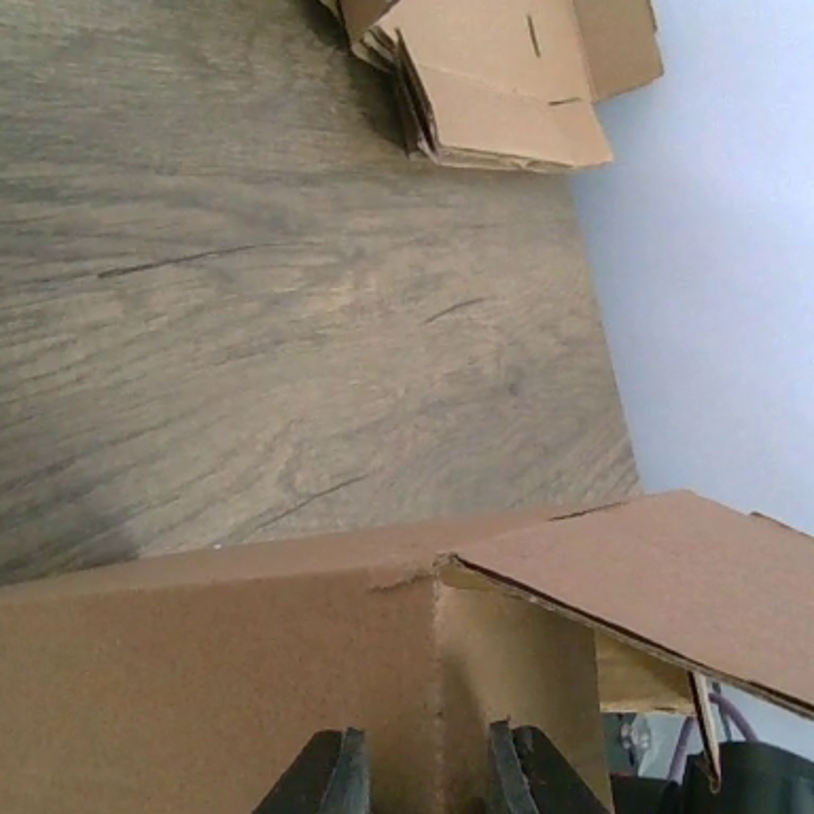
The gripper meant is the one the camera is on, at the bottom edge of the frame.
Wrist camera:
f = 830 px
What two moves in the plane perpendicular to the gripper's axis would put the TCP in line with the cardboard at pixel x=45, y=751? Move 64 mm to the left and 29 mm down.
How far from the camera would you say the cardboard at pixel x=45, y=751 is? The depth is 139 mm.
